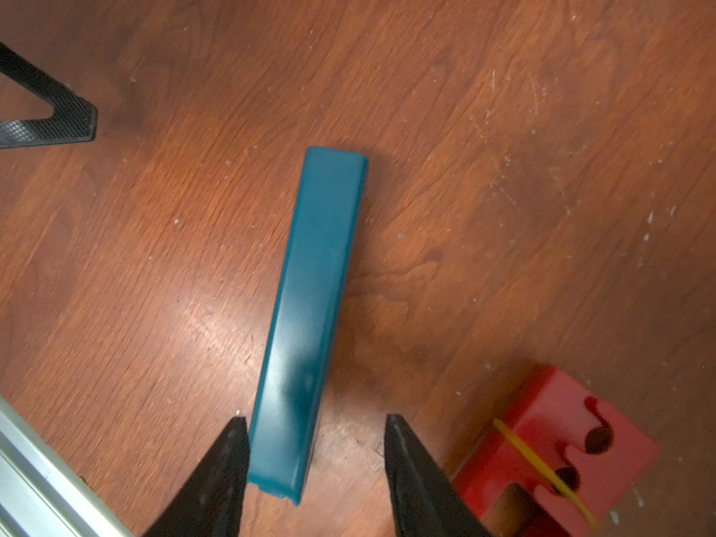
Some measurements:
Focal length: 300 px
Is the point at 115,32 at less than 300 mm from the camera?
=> yes
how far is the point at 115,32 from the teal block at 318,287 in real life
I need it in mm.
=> 199
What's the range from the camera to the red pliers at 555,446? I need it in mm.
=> 132
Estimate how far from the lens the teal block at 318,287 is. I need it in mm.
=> 123
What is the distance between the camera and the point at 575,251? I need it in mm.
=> 156
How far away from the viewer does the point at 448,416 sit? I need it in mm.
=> 151
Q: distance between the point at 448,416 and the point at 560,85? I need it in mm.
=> 160
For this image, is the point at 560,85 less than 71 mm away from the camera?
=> no
